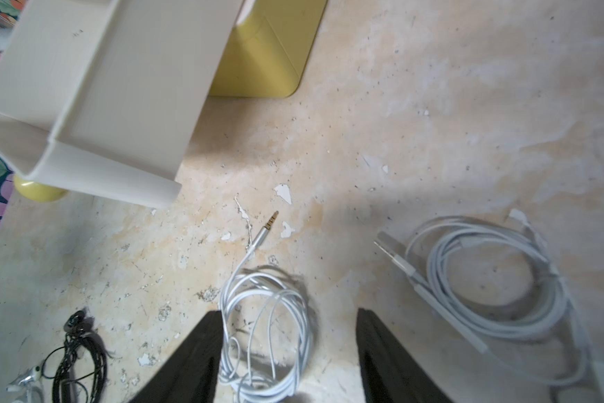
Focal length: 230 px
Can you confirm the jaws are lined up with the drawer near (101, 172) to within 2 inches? No.
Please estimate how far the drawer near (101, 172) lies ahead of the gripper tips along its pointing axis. Around 0.030 meters forward.
